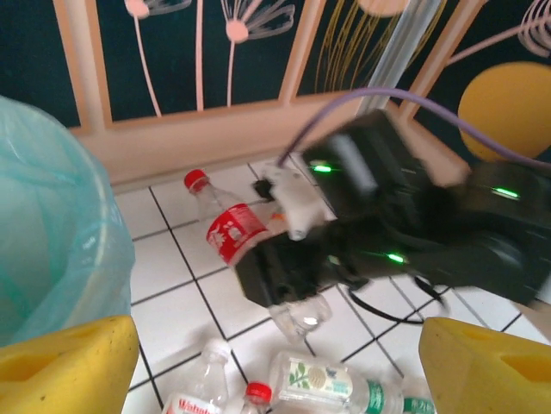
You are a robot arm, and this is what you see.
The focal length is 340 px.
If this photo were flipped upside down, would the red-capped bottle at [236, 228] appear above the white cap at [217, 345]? no
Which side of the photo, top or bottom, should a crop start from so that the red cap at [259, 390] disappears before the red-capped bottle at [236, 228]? bottom
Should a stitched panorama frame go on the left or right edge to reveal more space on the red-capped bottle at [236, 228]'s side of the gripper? left
